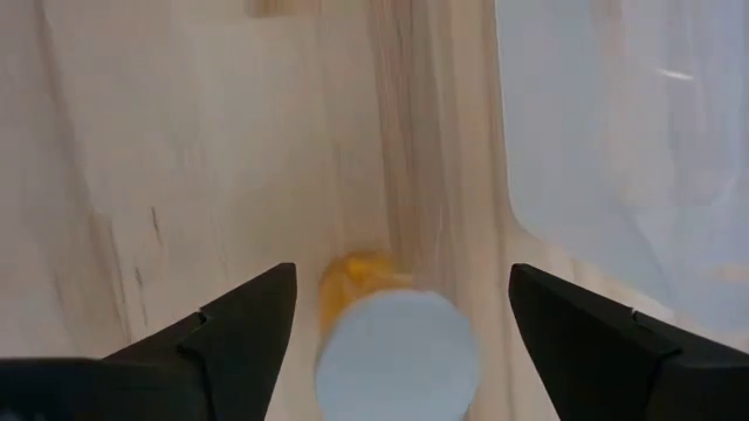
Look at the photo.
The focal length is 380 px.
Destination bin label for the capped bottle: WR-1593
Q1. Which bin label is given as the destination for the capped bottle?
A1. The destination bin label is WR-1593.

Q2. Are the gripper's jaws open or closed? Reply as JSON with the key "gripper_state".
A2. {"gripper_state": "open"}

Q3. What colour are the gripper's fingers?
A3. The gripper's fingers are black.

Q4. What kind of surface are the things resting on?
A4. A light wooden surface

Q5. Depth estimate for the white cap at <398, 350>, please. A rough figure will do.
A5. The white cap at <398, 350> appears at a camera distance of 3 inches.

